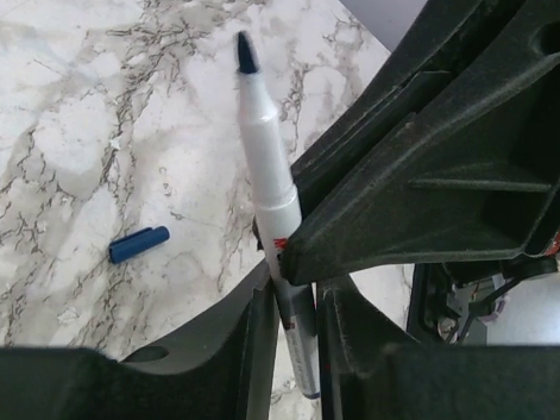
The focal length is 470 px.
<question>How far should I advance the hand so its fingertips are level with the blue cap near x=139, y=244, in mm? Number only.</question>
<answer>94</answer>
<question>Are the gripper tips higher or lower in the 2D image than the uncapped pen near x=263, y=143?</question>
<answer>Lower</answer>
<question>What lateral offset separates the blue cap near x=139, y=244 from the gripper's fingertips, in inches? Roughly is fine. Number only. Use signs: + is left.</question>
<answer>4</answer>
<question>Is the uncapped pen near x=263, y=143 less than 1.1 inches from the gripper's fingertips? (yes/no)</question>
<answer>No</answer>
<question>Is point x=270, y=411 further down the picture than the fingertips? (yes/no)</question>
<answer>Yes</answer>
